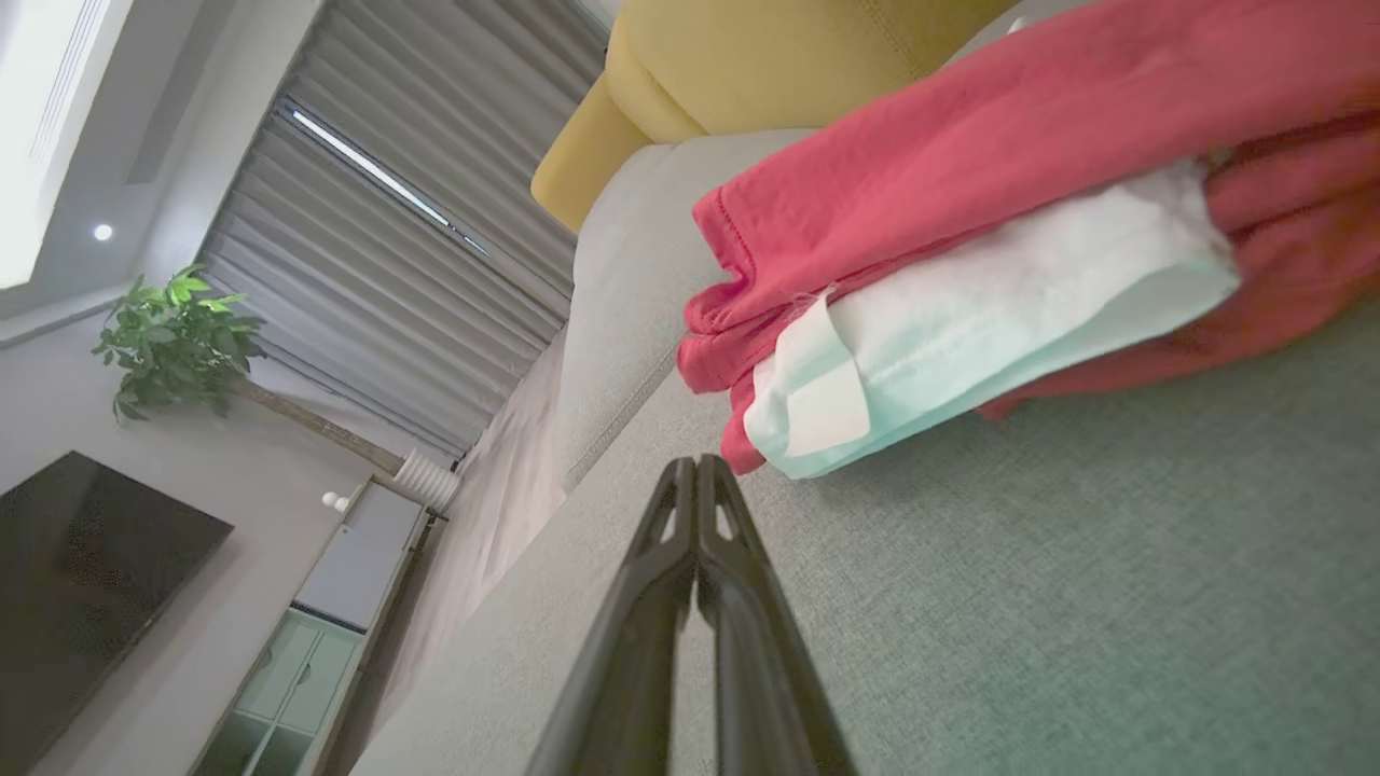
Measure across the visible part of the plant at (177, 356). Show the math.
Actual size ~ 68.1 cm
Endpoints: (173, 276), (180, 405)
Size in pixels = sqrt((180 - 173)**2 + (405 - 276)**2) = 129 px
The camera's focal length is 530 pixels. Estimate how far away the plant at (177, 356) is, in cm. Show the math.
Distance from the camera = focal length * actual size / size in pixels = 530 * 68.1 / 129 = 279.8 cm
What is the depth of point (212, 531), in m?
2.31
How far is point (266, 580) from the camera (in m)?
2.42
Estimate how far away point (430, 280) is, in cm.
349.1
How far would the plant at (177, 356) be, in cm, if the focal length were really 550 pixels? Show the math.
Distance from the camera = focal length * actual size / size in pixels = 550 * 68.1 / 129 = 290.3 cm
